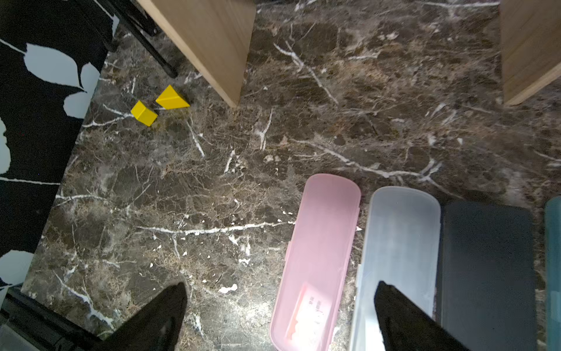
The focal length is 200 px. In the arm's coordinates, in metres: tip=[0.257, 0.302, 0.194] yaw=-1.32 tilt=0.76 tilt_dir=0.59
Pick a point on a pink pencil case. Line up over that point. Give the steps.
Pink pencil case: pixel (318, 250)
Spot straight below the gripper: (318, 256)
Gap right in the picture ≈ 0.001 m
Gap up in the picture ≈ 0.006 m
Picture right, in the arm's axes = (cos(yaw), sin(yaw)) = (cos(-1.32), sin(-1.32)) = (0.248, -0.969)
Picture up, in the arm's axes = (-sin(yaw), cos(yaw)) = (0.969, 0.248)
Move = gap right × picture right + gap up × picture up = 0.001 × (0.248, -0.969) + 0.006 × (0.969, 0.248) = (0.006, 0.001) m
Goal = tip + move = (0.257, 0.302) + (0.006, 0.001) = (0.263, 0.303) m
Distance to move = √(0.006² + 0.001²) = 0.006 m
Lined up before moving (within 0.02 m)? 0.006 < 0.02, so yes
